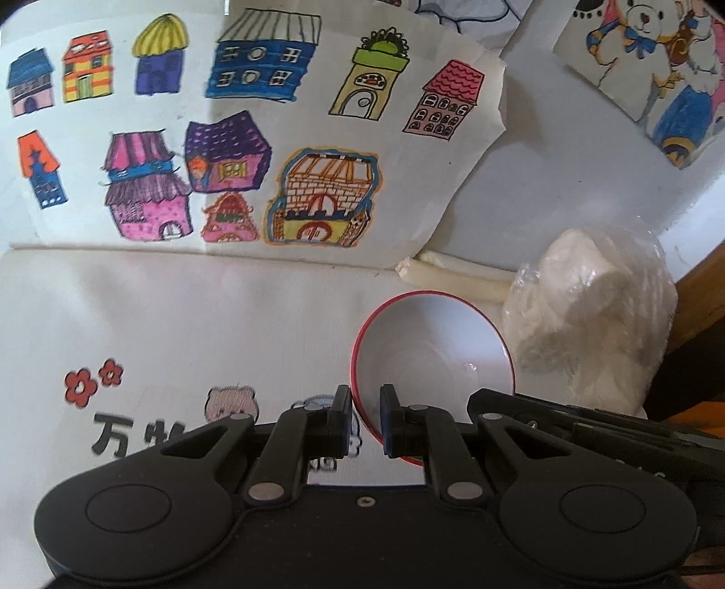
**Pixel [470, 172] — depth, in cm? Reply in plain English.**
Pixel [470, 172] sits about 24.1cm away.

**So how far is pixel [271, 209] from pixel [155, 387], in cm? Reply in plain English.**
16.1cm or so.

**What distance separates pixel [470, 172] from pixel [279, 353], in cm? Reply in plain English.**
approx 20.5cm

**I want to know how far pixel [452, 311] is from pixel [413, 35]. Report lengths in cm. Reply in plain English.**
Close to 16.1cm.

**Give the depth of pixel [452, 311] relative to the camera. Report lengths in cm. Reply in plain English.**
Estimated at 18.0cm.

